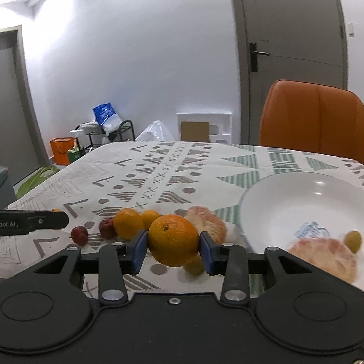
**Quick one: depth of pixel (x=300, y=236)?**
approximately 8.5 inches

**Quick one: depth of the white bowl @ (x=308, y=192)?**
approximately 10.3 inches

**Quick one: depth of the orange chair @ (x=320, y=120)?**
approximately 23.1 inches

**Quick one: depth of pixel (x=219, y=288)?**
approximately 7.0 inches

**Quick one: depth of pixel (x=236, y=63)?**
approximately 53.9 inches

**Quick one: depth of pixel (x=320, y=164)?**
approximately 14.4 inches

